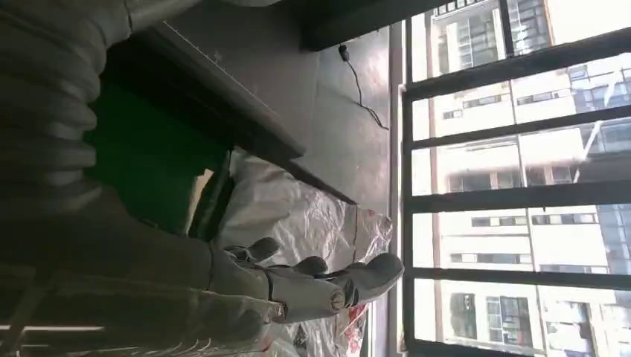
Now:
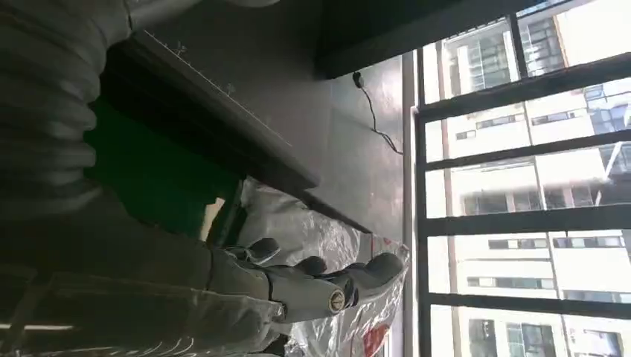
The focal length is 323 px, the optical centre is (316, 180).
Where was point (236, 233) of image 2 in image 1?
[224, 202]
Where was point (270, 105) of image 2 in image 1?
[257, 76]
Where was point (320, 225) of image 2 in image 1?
[306, 195]
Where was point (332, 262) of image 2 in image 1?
[319, 230]
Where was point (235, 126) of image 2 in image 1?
[222, 94]
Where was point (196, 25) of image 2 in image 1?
out of view
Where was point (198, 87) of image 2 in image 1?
[185, 54]
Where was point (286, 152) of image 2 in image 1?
[272, 121]
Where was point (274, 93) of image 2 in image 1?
[261, 63]
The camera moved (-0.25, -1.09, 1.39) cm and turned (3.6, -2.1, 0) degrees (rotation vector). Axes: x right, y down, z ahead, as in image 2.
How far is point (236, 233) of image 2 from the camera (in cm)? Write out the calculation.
In image 1: (224, 202)
Lens distortion: small
With the camera's turn undone = (224, 202) rotated by (-3.6, 2.1, 0) degrees = (236, 222)
Disparity in y = 222 - 233 = -11 px
Pixels from centre = 222 - 180 = 42 px
Depth = (focal length * move down - pixels from centre * move ahead) / disparity = (323 * (-1.09) - 42 * 1.39) / (-11) = (-352.07 - 58.38) / (-11) = -410.45 / (-11) = 37.3 cm
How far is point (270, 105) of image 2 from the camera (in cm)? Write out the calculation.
In image 1: (257, 76)
Lens distortion: small
With the camera's turn undone = (257, 76) rotated by (-3.6, 2.1, 0) degrees = (270, 99)
Disparity in y = 99 - 105 = -6 px, too small to triangulate
Depth by eye: about 31.1 cm
